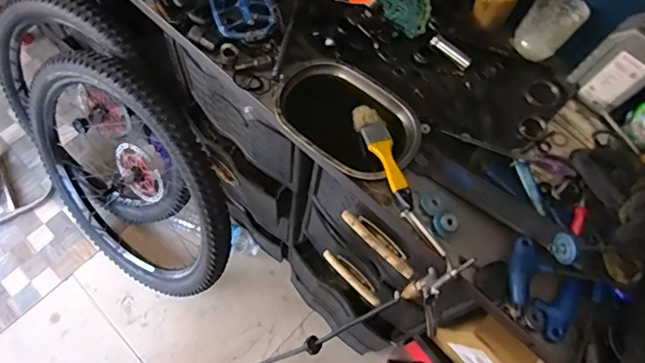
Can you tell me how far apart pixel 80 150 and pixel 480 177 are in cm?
128.8

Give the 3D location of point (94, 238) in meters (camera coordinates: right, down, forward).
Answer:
(-0.680, 0.170, 1.369)

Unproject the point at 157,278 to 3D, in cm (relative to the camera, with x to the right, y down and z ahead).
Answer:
(-45.4, 26.3, 127.7)

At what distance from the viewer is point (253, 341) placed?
4.526ft

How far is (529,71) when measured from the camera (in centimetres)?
77.0

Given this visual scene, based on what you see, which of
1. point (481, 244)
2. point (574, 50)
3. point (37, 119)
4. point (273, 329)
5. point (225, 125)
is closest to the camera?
point (481, 244)

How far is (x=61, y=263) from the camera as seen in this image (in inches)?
55.21

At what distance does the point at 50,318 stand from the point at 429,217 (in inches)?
47.58

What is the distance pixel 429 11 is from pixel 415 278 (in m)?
0.425

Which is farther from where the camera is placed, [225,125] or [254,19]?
[225,125]

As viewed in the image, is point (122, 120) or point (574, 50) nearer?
point (574, 50)

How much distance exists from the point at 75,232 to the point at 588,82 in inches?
54.28

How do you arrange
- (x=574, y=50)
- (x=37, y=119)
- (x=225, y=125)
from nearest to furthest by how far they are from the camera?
(x=574, y=50), (x=225, y=125), (x=37, y=119)

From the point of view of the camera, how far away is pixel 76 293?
4.529 feet

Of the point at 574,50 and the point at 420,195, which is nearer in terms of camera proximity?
the point at 420,195

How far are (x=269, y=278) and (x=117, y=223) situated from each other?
1.596 feet

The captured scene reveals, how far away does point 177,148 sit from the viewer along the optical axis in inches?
37.09

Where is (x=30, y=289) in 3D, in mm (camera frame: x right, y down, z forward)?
(-881, 323, 1372)

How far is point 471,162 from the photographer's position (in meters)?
0.690

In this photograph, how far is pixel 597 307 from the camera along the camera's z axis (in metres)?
0.630

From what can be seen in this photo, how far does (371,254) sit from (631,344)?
0.402 meters

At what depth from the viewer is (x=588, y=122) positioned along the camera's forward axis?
2.487 feet

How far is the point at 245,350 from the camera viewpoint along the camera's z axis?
4.509 ft
